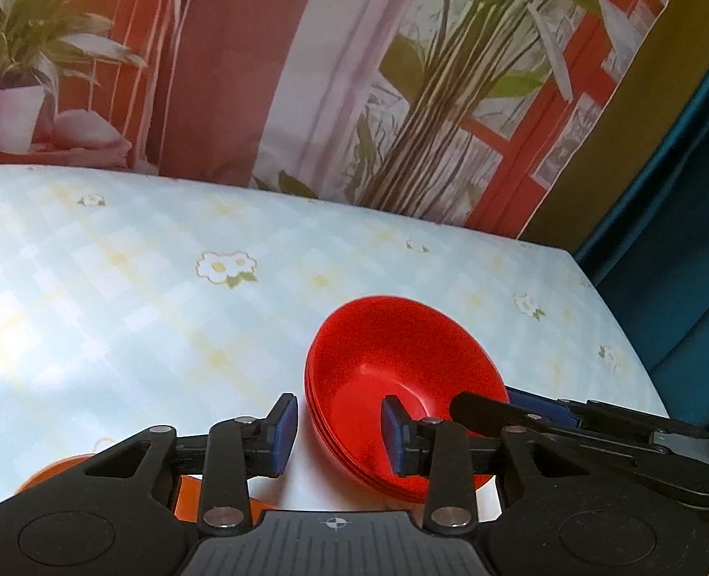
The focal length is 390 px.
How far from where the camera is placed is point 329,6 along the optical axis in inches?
11.84

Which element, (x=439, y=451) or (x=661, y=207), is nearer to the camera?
(x=439, y=451)

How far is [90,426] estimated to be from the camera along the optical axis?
0.159 m

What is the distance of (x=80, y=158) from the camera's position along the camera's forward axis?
0.348 m

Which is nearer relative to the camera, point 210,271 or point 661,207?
point 210,271

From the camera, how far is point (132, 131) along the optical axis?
0.355 meters

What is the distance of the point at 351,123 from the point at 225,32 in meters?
0.170

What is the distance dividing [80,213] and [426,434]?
0.305 metres

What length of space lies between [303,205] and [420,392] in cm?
22.7

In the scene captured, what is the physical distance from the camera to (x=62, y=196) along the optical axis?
259 mm

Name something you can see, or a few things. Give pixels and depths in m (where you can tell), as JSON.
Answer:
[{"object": "big printed cloth", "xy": [251, 65], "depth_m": 0.335}, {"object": "orange round dish", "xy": [52, 470]}]

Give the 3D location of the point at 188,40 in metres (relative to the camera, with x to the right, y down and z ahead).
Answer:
(-0.158, -0.246, 0.297)

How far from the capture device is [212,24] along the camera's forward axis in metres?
0.291

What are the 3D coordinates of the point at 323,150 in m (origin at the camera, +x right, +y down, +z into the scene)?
(-0.035, -0.158, 0.423)

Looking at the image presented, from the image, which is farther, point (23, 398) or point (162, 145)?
point (162, 145)

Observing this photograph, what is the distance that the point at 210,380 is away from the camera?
0.208 meters

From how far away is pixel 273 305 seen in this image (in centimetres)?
26.7

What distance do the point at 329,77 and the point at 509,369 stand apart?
333 millimetres
